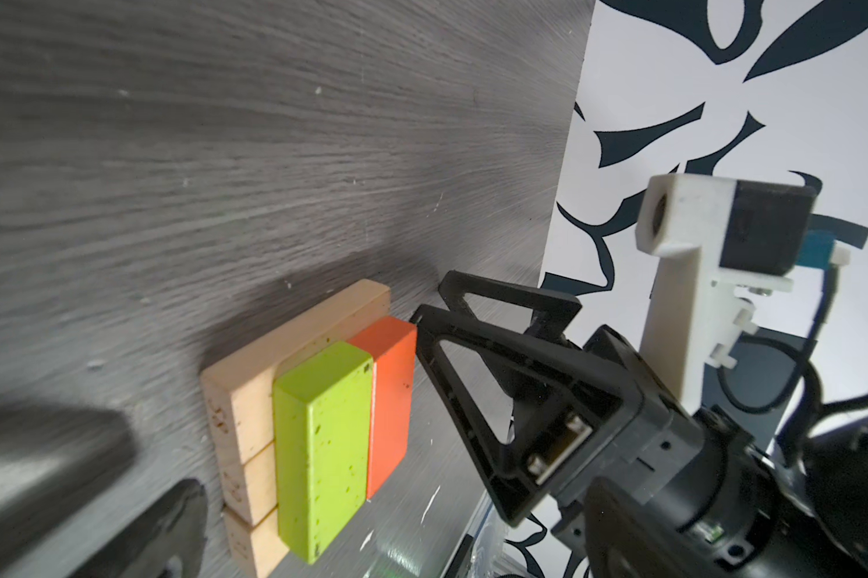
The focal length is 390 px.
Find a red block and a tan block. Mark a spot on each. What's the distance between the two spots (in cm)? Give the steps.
Red block: at (385, 339), depth: about 13.9 cm
Tan block: at (257, 548), depth: about 12.3 cm
Offset across the image: about 7.1 cm
Depth offset = 13.9 - 12.3 = 1.6 cm
Total distance = sqrt(offset across the image^2 + depth offset^2) = sqrt(7.1^2 + 1.6^2) = 7.3 cm
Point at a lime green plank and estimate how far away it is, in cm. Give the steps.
Pixel: (323, 395)
Edges: (317, 558), (323, 350)
Apparent size = sqrt((323 - 317)^2 + (558 - 350)^2) = 208 px
Real size: about 6.3 cm
Distance = focal length * real size / apparent size = 390 * 6.3 / 208 = 11.8 cm
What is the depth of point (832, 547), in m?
0.14
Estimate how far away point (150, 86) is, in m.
0.08
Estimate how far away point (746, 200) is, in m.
0.14
